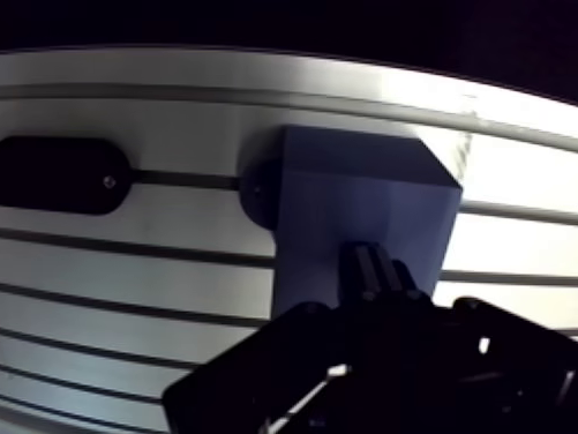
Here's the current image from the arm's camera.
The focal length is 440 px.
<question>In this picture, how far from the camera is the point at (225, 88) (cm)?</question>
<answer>about 22.8 centimeters</answer>
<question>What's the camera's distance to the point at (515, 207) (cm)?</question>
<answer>about 25.5 centimeters</answer>
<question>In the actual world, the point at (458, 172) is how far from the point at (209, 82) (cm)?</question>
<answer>about 14.7 centimeters</answer>
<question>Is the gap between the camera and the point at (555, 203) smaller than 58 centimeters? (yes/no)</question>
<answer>yes</answer>
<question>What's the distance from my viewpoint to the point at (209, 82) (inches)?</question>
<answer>about 8.7 inches</answer>
